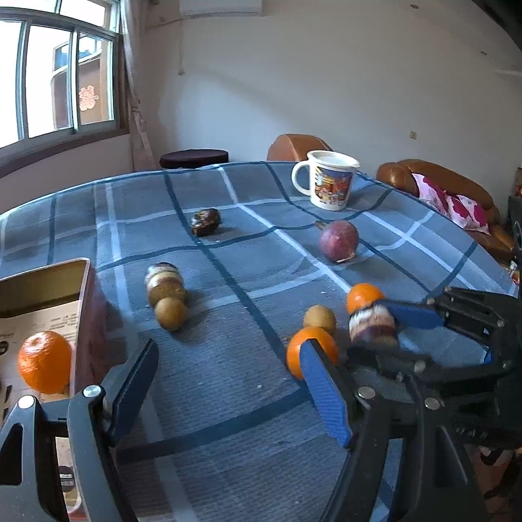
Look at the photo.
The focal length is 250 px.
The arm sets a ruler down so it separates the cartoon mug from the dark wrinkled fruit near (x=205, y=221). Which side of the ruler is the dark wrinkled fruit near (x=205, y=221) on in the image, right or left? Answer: left
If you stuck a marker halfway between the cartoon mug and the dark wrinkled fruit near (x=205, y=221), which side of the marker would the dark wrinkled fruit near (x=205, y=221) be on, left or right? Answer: left
